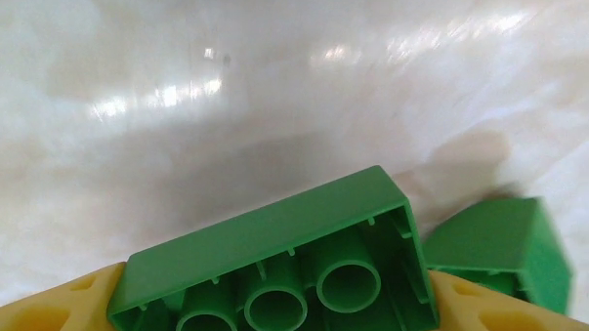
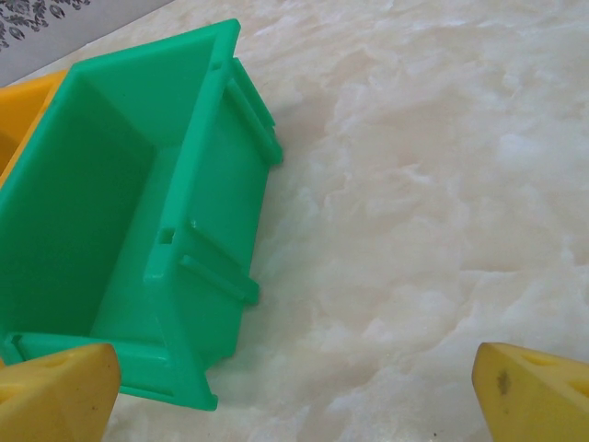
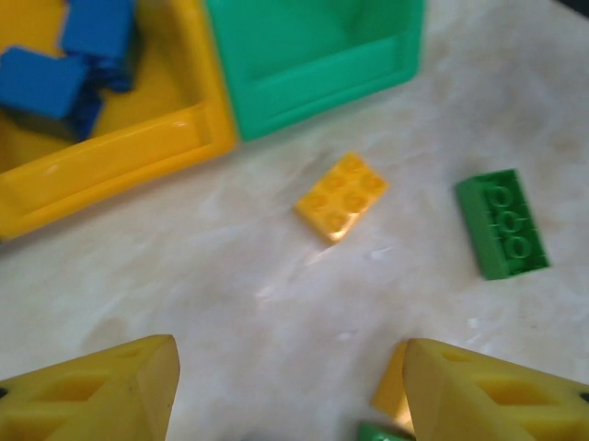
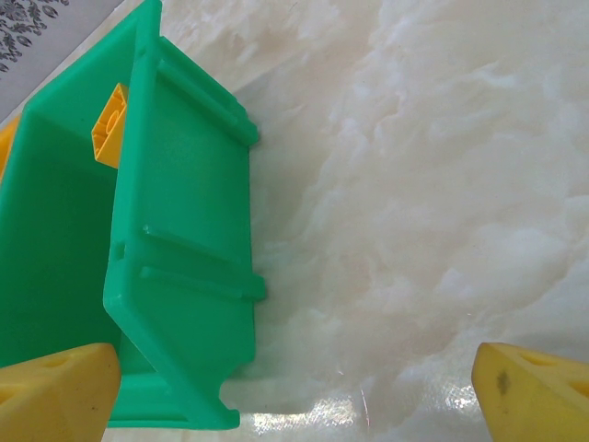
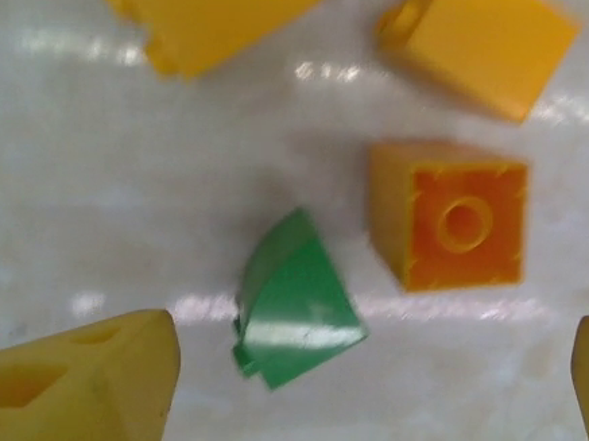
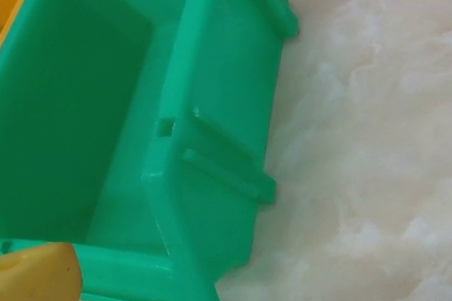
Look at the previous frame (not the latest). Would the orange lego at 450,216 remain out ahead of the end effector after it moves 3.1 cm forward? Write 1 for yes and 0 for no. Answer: 1
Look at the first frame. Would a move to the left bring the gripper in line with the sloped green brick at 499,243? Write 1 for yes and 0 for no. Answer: 0
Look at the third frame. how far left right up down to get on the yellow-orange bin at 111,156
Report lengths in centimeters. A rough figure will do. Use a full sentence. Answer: Aligning the claw with the yellow-orange bin at 111,156 in the end effector's frame takes 8 cm left and 3 cm up.
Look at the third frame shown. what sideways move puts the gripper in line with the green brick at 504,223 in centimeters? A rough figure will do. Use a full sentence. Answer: For the fingers to line up with the green brick at 504,223, the hand should shift 13 cm right.
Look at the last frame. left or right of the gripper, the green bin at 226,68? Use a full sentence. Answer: Horizontally, the green bin at 226,68 is offset from the gripper to the left.
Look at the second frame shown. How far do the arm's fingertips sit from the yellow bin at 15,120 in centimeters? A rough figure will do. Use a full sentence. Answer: The gap between the jaw tips and the yellow bin at 15,120 is about 29 cm.
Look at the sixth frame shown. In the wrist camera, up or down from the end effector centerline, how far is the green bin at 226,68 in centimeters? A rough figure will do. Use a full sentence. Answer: Viewed through the wrist-mounted camera, the green bin at 226,68 is displaced vertically from the gripper's boresight by 1 cm up.
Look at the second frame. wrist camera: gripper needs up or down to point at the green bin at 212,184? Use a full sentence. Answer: In image space, the end effector points at the green bin at 212,184 after moving up.
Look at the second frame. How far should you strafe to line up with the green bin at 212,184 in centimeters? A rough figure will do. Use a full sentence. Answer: To line the gripper up with the green bin at 212,184, it needs to move 4 cm left.
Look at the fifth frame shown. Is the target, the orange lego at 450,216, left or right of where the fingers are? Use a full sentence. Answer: With respect to the fingers, the orange lego at 450,216 is located on the right.
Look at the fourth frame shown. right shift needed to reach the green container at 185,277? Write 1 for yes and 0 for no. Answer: 0
